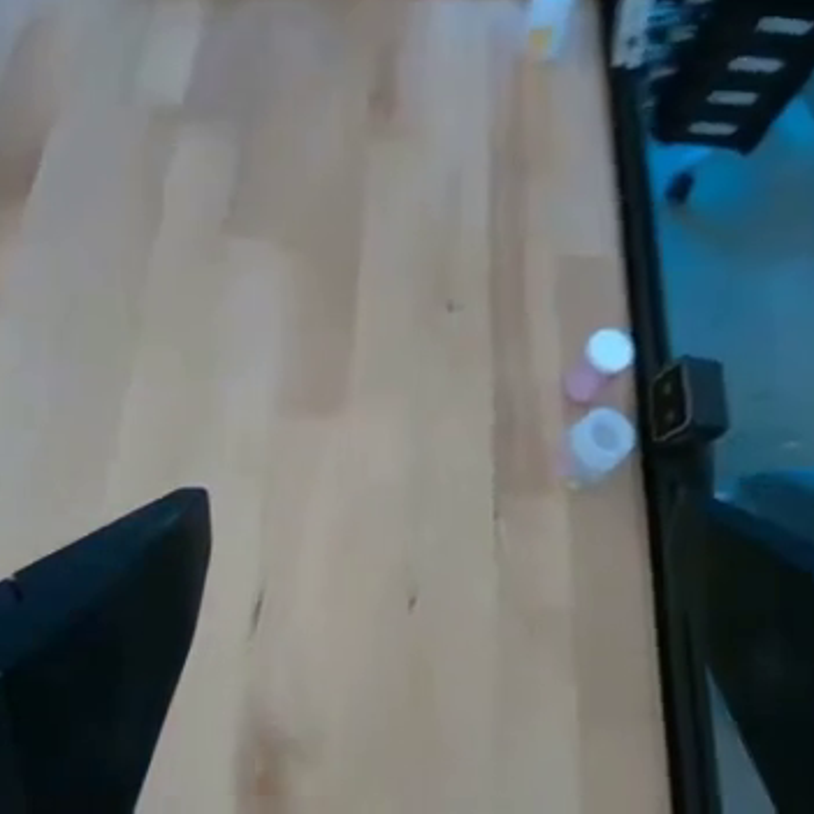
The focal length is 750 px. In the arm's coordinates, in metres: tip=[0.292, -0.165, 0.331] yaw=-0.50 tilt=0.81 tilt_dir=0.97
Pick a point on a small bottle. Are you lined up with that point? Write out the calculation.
Small bottle: pixel (606, 360)
Spot straight below the gripper: (330, 706)
Offset right in the image: about 0.151 m
Offset up in the image: about 0.184 m
Image right, in the arm's axes = (cos(yaw), sin(yaw)) = (cos(-0.50), sin(-0.50)) = (0.878, -0.479)
Image up, in the arm's axes = (-sin(yaw), cos(yaw)) = (0.479, 0.878)
Move = offset right * image right + offset up * image up = 0.151 * (0.878, -0.479) + 0.184 * (0.479, 0.878) = (0.221, 0.089) m
Goal = tip + move = (0.292, -0.165) + (0.221, 0.089) = (0.513, -0.076) m
Distance to move = sqrt(0.221^2 + 0.089^2) = 0.238 m
Lined up (within 0.02 m)? 0.238 >= 0.02, so no
